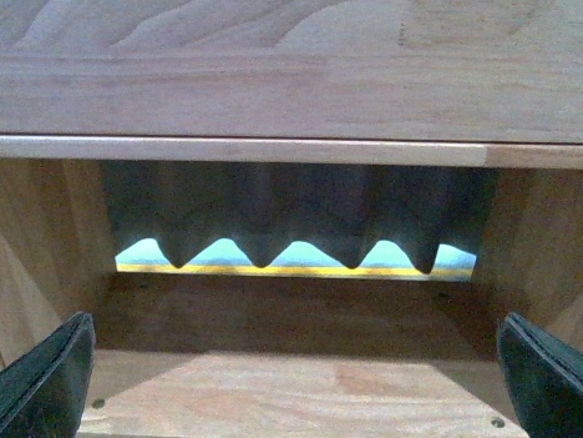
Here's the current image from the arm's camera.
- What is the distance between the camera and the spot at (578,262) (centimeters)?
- The distance from the camera to the spot at (578,262) is 49.8 cm.
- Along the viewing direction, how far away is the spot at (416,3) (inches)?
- In camera coordinates, the spot at (416,3) has a depth of 12.3 in.
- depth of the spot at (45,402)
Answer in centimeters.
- Seen from the camera, the spot at (45,402) lies at a depth of 7.8 cm.
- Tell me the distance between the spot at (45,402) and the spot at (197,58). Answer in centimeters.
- As the crow flies, the spot at (45,402) to the spot at (197,58) is 28.4 cm.
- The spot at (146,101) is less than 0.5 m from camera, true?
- yes
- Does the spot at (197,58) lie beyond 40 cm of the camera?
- no
